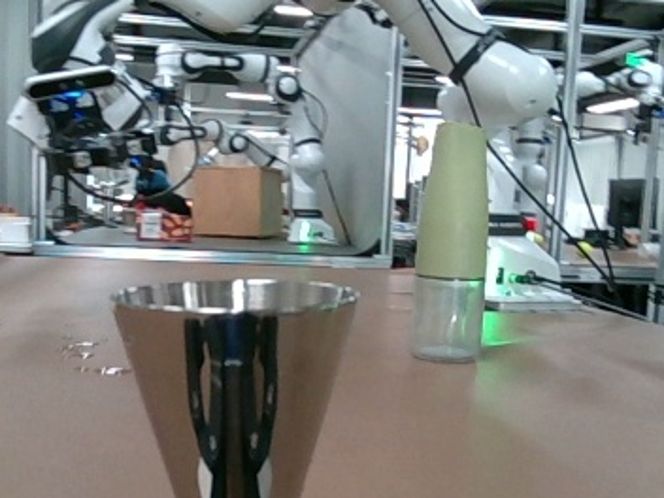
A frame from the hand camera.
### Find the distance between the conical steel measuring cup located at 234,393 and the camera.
Its depth is about 12.3 cm.

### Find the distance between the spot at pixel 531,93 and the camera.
Its depth is about 108.3 cm.

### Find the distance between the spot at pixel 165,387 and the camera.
Its depth is about 12.7 cm.

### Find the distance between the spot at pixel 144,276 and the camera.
Its depth is about 143.9 cm.

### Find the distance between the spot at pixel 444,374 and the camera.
Its depth is about 66.4 cm.

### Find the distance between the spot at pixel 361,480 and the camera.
Its depth is about 38.5 cm.

